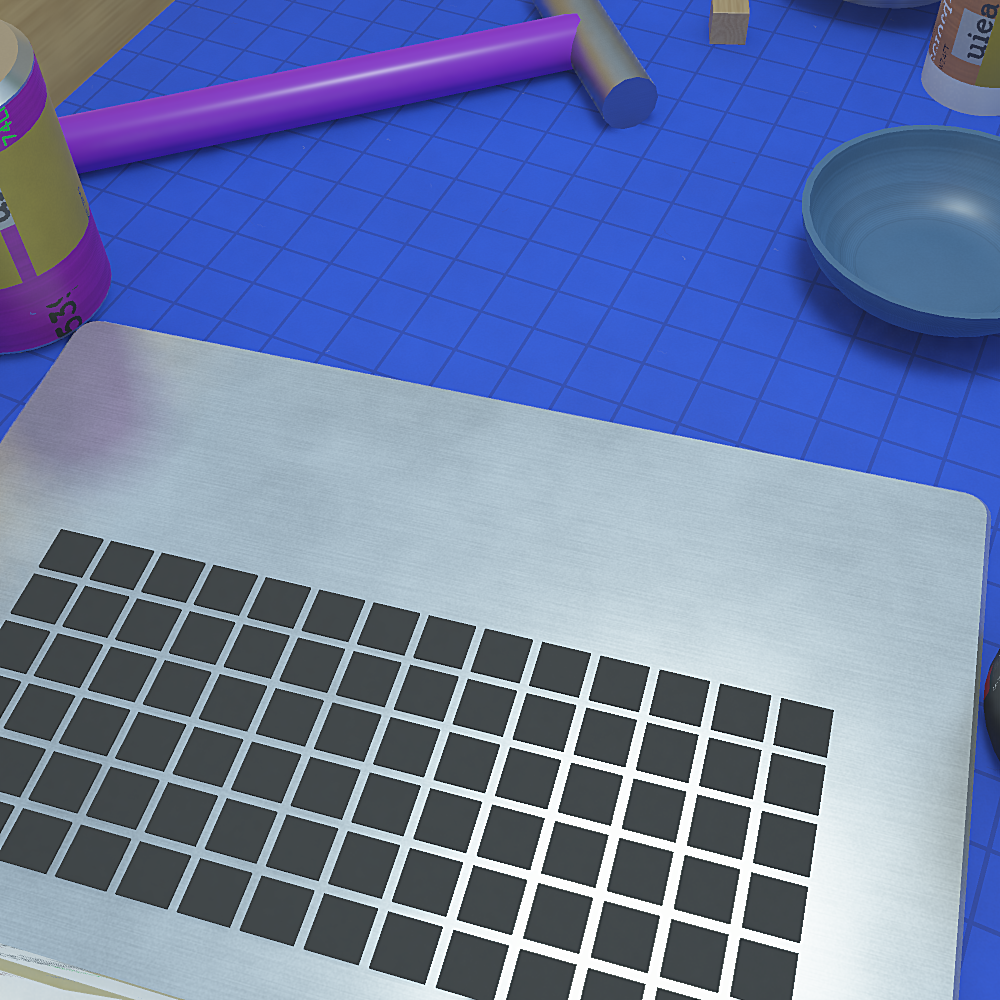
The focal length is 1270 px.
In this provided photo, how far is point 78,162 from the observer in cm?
55.7

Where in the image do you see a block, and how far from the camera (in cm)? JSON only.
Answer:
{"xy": [728, 22], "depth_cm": 61.0}

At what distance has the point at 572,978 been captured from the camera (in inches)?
13.36

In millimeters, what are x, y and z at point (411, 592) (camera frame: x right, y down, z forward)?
(-29, 30, 417)

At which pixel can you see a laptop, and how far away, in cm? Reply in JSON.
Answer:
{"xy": [466, 698], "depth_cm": 39.1}

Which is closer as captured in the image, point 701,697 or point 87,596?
point 701,697

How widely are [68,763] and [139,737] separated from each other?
0.071 ft

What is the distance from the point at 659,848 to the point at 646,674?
5.6 centimetres

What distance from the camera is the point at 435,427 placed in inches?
18.09

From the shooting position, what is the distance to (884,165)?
1.743 feet

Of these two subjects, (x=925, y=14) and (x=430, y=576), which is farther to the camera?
(x=925, y=14)

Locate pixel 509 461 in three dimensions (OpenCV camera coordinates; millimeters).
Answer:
(3, -14, 449)

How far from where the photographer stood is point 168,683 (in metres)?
0.397

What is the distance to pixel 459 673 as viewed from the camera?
1.305ft

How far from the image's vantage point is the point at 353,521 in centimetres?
43.5

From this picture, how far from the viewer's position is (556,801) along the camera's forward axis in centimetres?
37.1

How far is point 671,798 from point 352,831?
93 millimetres

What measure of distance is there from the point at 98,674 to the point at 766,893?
214 mm

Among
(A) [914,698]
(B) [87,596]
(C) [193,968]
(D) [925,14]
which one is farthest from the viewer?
(D) [925,14]
